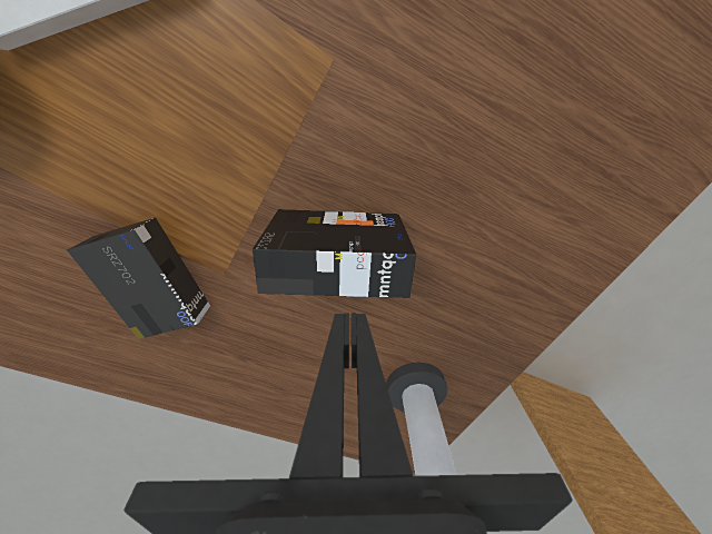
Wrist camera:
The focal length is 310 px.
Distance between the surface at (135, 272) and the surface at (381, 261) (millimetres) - 268 mm
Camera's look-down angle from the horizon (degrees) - 62 deg
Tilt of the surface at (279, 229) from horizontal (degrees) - 90 deg
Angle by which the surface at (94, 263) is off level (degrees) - 0 deg
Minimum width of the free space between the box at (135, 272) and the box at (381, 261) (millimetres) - 120 mm
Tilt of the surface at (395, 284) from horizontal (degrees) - 0 deg
